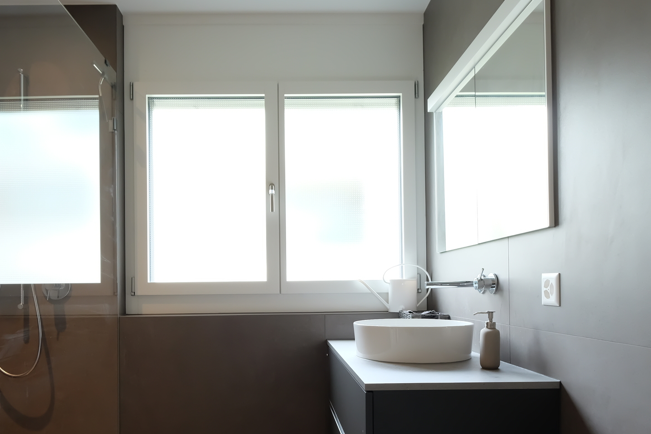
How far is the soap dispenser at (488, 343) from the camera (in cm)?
151.7
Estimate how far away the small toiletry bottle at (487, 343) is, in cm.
151.7
